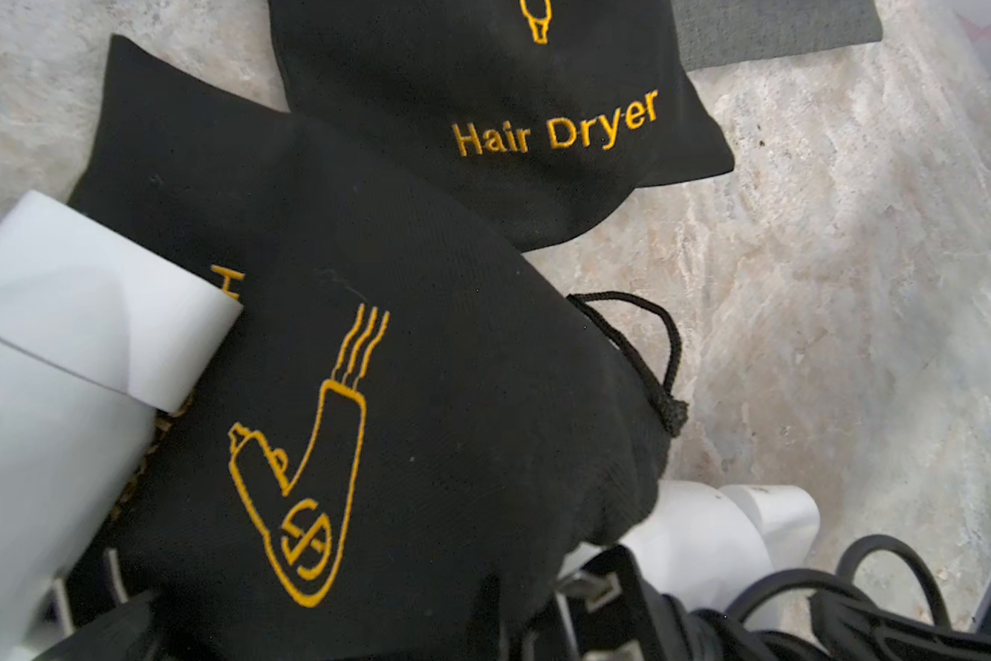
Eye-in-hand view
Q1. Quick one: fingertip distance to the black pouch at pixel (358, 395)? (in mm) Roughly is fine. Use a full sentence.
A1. Right now, the black pouch at pixel (358, 395) is 72mm from the gripper tips.

